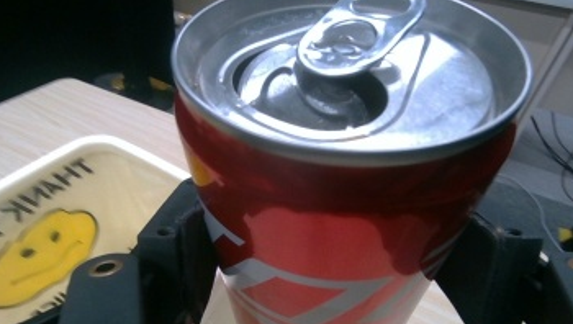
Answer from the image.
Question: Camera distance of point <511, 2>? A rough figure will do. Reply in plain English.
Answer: The estimated depth of point <511, 2> from the camera is 121 centimetres.

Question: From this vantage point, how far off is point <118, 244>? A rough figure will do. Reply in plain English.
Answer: Point <118, 244> sits 32 centimetres from the camera.

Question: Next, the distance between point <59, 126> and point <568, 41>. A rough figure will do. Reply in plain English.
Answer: Point <59, 126> and point <568, 41> are 148 centimetres apart.

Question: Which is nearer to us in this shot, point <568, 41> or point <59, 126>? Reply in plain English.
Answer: From the camera's viewpoint, the closer of point <568, 41> and point <59, 126> is point <59, 126>.

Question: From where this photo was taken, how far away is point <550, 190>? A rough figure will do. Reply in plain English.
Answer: In camera coordinates, point <550, 190> has a depth of 147 centimetres.

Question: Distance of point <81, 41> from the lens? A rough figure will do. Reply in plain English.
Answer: The depth of point <81, 41> is 128 centimetres.

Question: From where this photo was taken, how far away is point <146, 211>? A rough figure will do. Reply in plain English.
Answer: The estimated depth of point <146, 211> from the camera is 29 centimetres.

